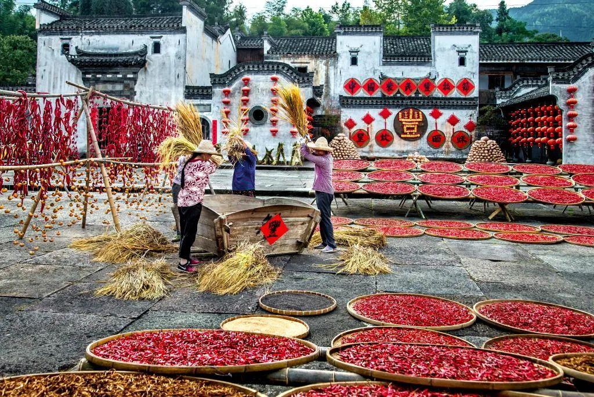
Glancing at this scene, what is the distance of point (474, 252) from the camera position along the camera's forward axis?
7.47m

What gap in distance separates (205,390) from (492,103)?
27510mm

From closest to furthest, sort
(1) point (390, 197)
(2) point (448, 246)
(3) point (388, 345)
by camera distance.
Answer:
1. (3) point (388, 345)
2. (2) point (448, 246)
3. (1) point (390, 197)

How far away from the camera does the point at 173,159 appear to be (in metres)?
7.30

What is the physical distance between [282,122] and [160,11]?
2434 cm

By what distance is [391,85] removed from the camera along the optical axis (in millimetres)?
28234

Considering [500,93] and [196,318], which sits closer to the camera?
[196,318]

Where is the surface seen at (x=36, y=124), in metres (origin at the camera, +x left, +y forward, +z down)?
(3.17, 6.26, -0.90)

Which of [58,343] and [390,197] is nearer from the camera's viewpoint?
[58,343]

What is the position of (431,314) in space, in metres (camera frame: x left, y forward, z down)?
(-1.16, 4.43, 1.00)

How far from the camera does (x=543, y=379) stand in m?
2.57

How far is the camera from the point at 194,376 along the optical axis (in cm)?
264

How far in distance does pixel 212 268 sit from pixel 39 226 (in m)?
4.77

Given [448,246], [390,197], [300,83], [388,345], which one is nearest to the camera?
[388,345]

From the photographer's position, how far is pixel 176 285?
17.9ft

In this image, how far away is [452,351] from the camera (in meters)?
2.96

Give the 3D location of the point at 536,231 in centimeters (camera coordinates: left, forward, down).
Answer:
(-425, 912, 59)

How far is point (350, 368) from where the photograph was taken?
2.69 metres

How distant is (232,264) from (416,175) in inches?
275

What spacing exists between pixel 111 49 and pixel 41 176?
2372 centimetres

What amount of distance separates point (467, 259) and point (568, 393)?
4539mm

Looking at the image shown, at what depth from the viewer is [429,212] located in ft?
39.0

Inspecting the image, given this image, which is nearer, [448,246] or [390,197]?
[448,246]
